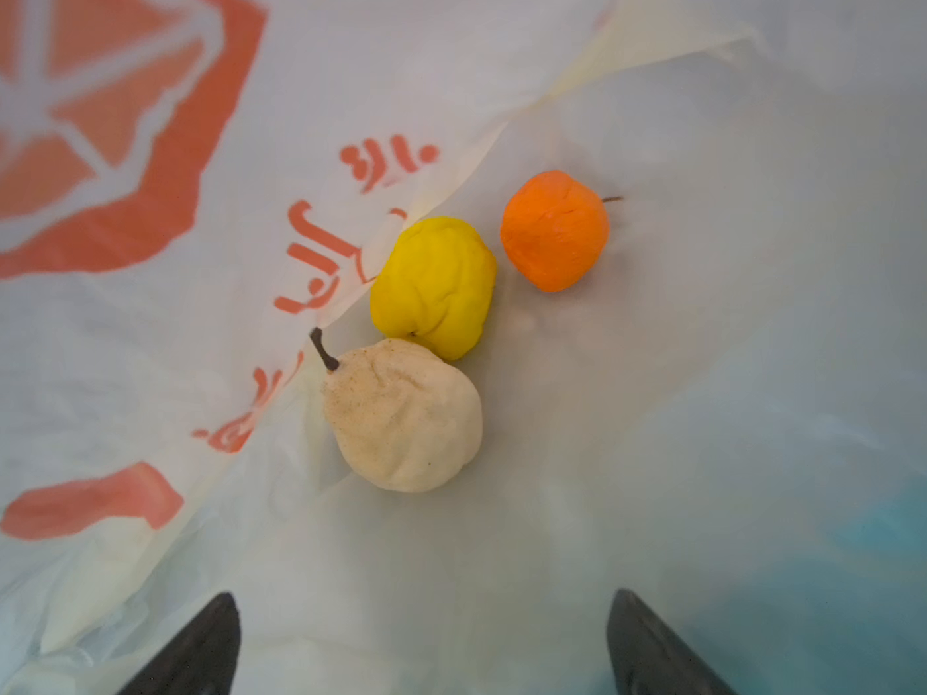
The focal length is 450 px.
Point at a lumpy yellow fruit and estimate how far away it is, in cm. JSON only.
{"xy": [436, 283], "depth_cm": 21.9}
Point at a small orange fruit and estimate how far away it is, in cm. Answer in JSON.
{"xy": [555, 228], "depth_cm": 20.9}
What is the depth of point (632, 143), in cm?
26.1
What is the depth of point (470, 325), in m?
0.228
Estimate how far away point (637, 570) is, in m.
0.190
